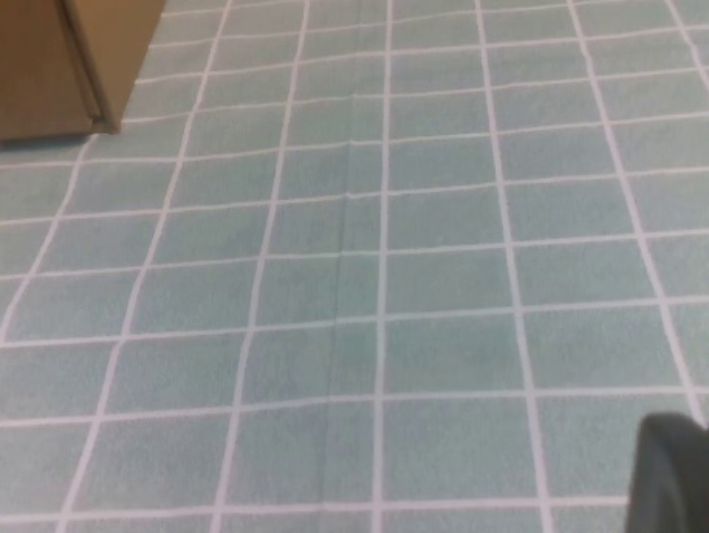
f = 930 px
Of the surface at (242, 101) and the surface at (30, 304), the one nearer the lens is the surface at (30, 304).
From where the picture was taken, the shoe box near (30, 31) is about forty centimetres away.
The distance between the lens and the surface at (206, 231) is thirty-eight centimetres.
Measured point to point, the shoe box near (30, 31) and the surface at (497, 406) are twenty-six centimetres apart.
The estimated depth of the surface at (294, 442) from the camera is twenty-nine centimetres.
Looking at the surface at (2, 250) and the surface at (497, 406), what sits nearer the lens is the surface at (497, 406).
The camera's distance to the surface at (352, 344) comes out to thirty-two centimetres.
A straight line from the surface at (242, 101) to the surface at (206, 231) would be ten centimetres long.
